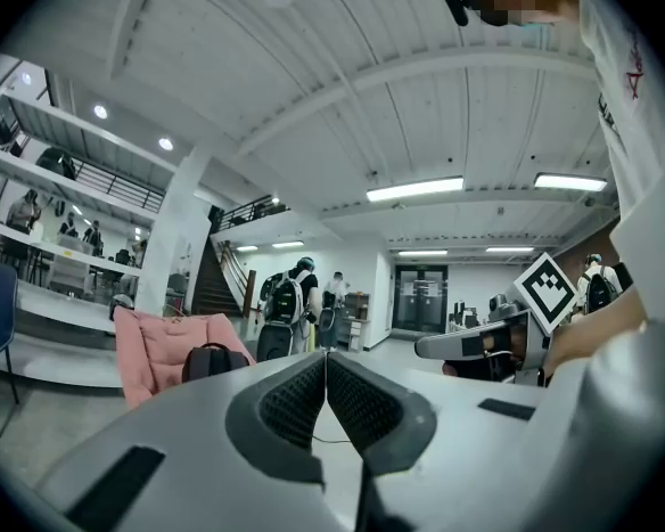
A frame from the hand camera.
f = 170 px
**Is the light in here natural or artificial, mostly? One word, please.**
Artificial

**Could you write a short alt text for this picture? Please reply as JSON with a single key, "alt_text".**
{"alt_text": "Wide-angle view past a dark gripper into a large indoor space with a white ceiling, a staircase and several people in the background."}

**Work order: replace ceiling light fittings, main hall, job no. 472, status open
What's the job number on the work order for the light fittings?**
Job no. 472

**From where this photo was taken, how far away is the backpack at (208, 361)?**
Approx. 0.50 m.

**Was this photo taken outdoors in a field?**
No, it's indoors.

